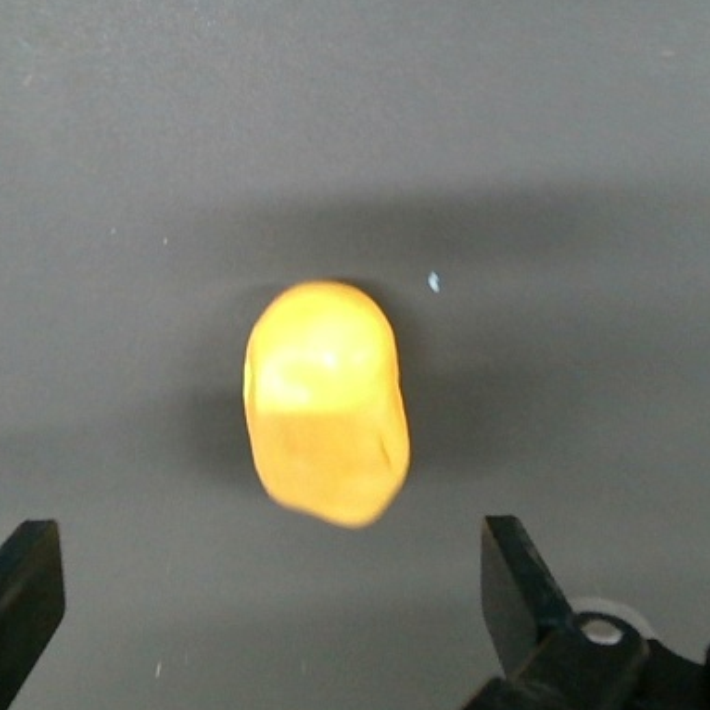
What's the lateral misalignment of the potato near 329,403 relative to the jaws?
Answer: Right 14 mm.
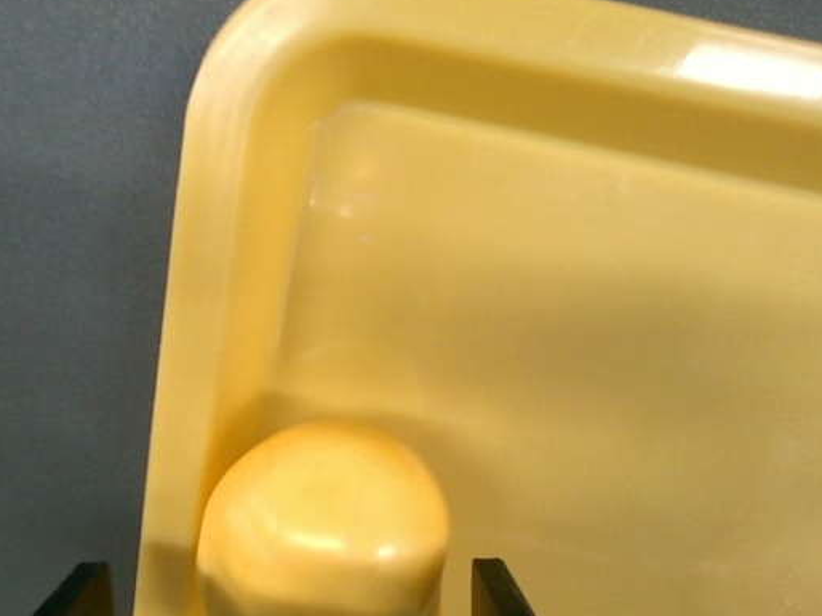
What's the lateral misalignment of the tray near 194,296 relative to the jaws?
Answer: Left 21 mm.
